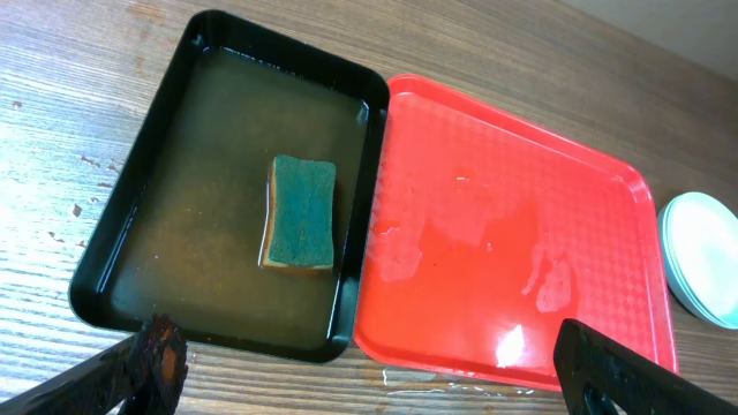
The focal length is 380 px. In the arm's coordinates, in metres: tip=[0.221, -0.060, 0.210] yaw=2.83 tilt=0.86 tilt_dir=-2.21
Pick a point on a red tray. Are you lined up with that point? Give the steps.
Red tray: at (513, 248)
Where the gripper would land, going straight down: (269, 341)
Error right in the image ≈ 0.251 m
Error up in the image ≈ 0.098 m
Image right, in the arm's axes = (cos(yaw), sin(yaw)) = (cos(2.83), sin(2.83)) = (-0.952, 0.307)
Image up, in the arm's axes = (-sin(yaw), cos(yaw)) = (-0.307, -0.952)
Move = error right * image right + error up * image up = 0.251 * (-0.952, 0.307) + 0.098 * (-0.307, -0.952) = (-0.269, -0.016) m
Target = tip + move = (0.221, -0.060) + (-0.269, -0.016) = (-0.048, -0.076) m
Length of the move = sqrt((-0.269)^2 + (-0.016)^2) = 0.269 m
Lined up (within 0.02 m)? 0.269 >= 0.02, so no
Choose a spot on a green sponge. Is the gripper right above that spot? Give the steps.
Green sponge: at (298, 229)
Where the gripper would land, going straight down: (269, 341)
Error right in the image ≈ 0.012 m
Error up in the image ≈ 0.085 m
Image right, in the arm's axes = (cos(yaw), sin(yaw)) = (cos(2.83), sin(2.83)) = (-0.952, 0.307)
Image up, in the arm's axes = (-sin(yaw), cos(yaw)) = (-0.307, -0.952)
Move = error right * image right + error up * image up = 0.012 * (-0.952, 0.307) + 0.085 * (-0.307, -0.952) = (-0.038, -0.077) m
Target = tip + move = (0.221, -0.060) + (-0.038, -0.077) = (0.183, -0.137) m
Length of the move = sqrt((-0.038)^2 + (-0.077)^2) = 0.086 m
Lined up (within 0.02 m)? 0.086 >= 0.02, so no
